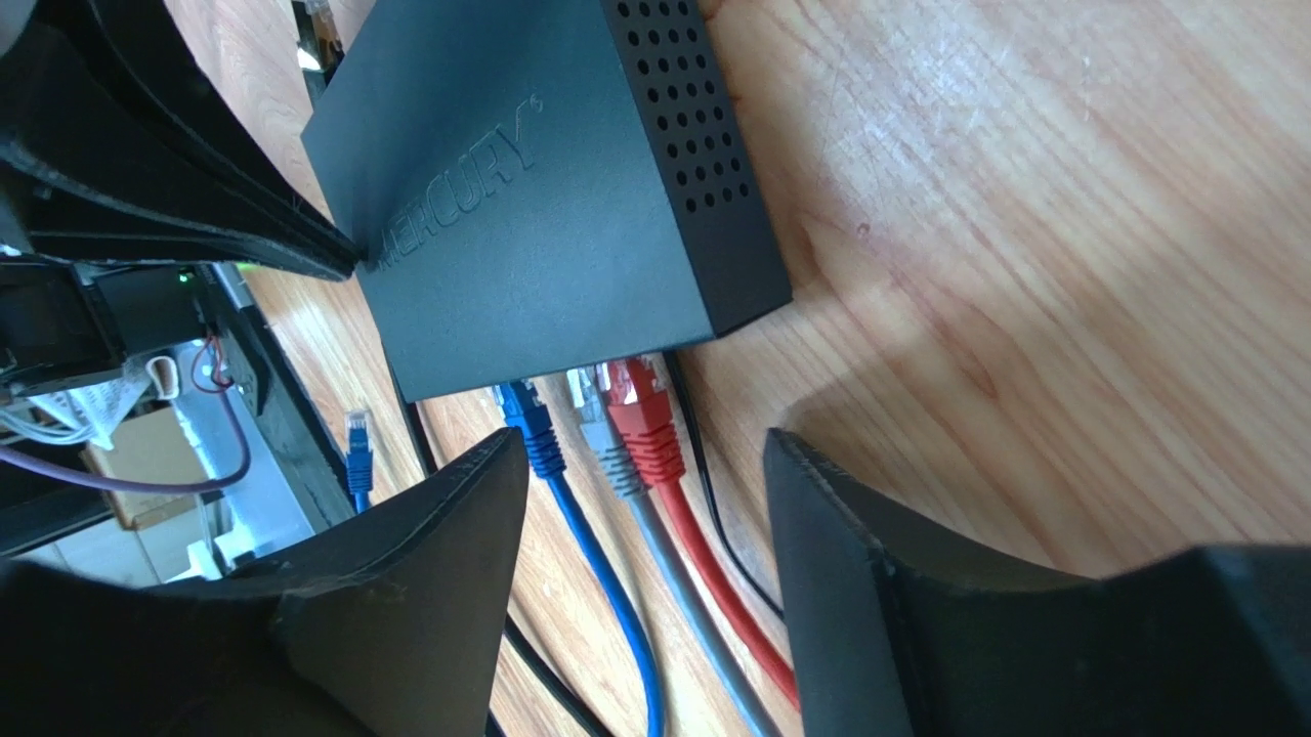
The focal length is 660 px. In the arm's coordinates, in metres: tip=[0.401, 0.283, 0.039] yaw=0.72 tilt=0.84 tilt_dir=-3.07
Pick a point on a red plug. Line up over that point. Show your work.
Red plug: at (643, 413)
Where the gripper would land: (663, 431)
Gap right in the image ≈ -0.003 m
Gap up in the image ≈ 0.005 m
Image right, in the arm's axes = (cos(yaw), sin(yaw)) = (cos(0.72), sin(0.72)) = (0.752, 0.659)
Image up, in the arm's axes = (-sin(yaw), cos(yaw)) = (-0.659, 0.752)
Move = gap right × image right + gap up × image up = -0.003 × (0.752, 0.659) + 0.005 × (-0.659, 0.752) = (-0.006, 0.002) m
New position = tip + move = (0.401, 0.283) + (-0.006, 0.002) = (0.395, 0.285) m
Distance to move = √((-0.006)² + 0.002²) = 0.006 m
Lined up before moving (within 0.02 m)? 0.006 < 0.02, so yes
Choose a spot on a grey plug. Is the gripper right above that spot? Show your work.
Grey plug: at (593, 413)
Where the gripper would land: (663, 431)
Gap right in the image ≈ -0.020 m
Gap up in the image ≈ 0.000 m
Image right, in the arm's axes = (cos(yaw), sin(yaw)) = (cos(0.72), sin(0.72)) = (0.752, 0.659)
Image up, in the arm's axes = (-sin(yaw), cos(yaw)) = (-0.659, 0.752)
Move = gap right × image right + gap up × image up = -0.020 × (0.752, 0.659) + 0.000 × (-0.659, 0.752) = (-0.015, -0.013) m
New position = tip + move = (0.401, 0.283) + (-0.015, -0.013) = (0.386, 0.270) m
Distance to move = √((-0.015)² + (-0.013)²) = 0.01985 m
Lined up (within 0.02 m)? 0.01985 < 0.02, so yes
